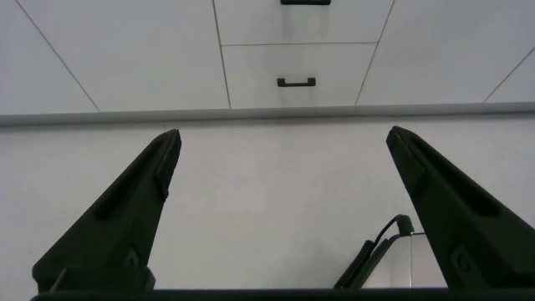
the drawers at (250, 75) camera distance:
67 cm.
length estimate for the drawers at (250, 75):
34 cm.
